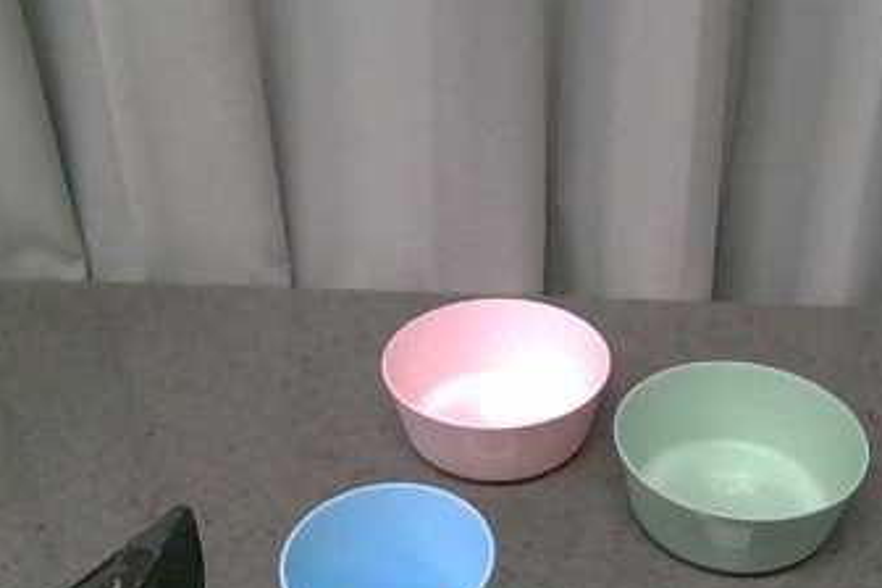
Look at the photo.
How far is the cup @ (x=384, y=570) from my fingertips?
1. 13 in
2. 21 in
1. 13 in
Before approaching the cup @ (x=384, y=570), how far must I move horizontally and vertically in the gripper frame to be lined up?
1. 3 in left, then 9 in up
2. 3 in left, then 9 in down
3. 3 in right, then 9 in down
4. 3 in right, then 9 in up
2. 3 in left, then 9 in down
